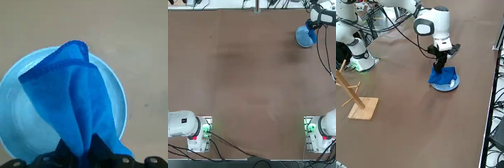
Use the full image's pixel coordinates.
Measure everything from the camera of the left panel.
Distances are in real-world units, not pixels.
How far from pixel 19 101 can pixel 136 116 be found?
0.20 m

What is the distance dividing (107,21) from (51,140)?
21.6cm

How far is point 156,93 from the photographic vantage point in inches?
10.76

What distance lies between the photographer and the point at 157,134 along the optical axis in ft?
0.91

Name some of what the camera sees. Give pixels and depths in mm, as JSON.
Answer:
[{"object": "plastic plate", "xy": [16, 113], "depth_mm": 255}, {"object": "blue cloth", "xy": [76, 100], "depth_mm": 133}]

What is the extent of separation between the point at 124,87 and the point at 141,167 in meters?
0.18

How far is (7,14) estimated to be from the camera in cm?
25.6

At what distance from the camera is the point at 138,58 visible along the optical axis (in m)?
0.27

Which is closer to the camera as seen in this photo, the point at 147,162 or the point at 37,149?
the point at 147,162

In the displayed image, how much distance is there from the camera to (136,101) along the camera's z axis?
27.2 cm

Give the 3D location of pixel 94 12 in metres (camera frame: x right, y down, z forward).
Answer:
(0.016, -0.115, 0.262)

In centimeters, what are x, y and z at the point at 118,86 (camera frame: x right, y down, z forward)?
(5.4, 0.5, 24.5)

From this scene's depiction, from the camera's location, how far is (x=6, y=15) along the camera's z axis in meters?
0.26

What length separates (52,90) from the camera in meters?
0.13

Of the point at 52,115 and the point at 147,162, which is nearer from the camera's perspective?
the point at 147,162

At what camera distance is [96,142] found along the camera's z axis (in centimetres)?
12.5

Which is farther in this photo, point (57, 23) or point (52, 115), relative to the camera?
point (57, 23)

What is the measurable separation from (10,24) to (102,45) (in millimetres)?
147
